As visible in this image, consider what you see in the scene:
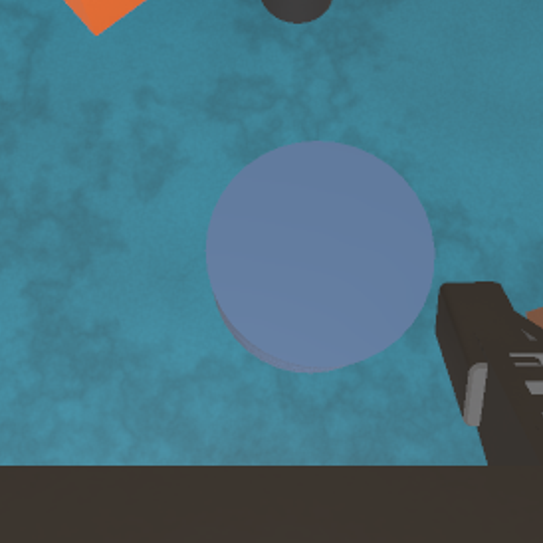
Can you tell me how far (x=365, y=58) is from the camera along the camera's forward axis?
15.6 cm

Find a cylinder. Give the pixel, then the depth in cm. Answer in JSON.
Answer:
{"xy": [318, 256], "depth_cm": 12.3}

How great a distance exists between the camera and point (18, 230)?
0.486 feet

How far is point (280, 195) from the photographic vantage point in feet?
0.41

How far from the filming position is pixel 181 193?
0.15m
